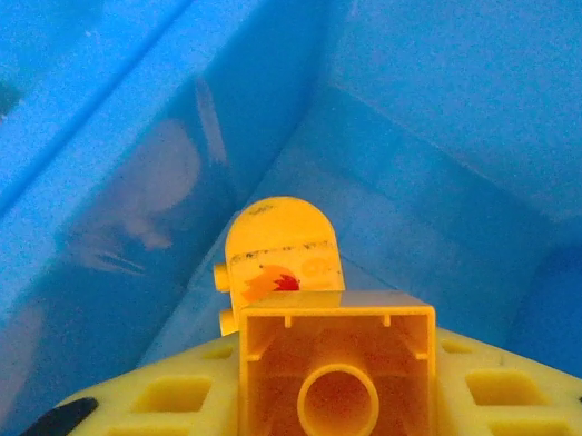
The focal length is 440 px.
Query: What would it take, sideways and vertically, for the arm to point at the bin at (476, 87)?
(A) 5.1 cm to the right, then 3.8 cm up
(B) 5.1 cm to the left, then 3.8 cm up
(C) 5.1 cm to the right, then 3.8 cm down
(D) 5.1 cm to the left, then 3.8 cm down
Result: (A)
Query: Does the TCP fall short of the bin at (476, 87) after 6 cm along its heading?
(A) No
(B) Yes
Result: (B)
Query: The hollow yellow-orange lego at (337, 404): nearer than 3 cm to the end effector's fingertips?
(A) Yes
(B) No
Result: (A)
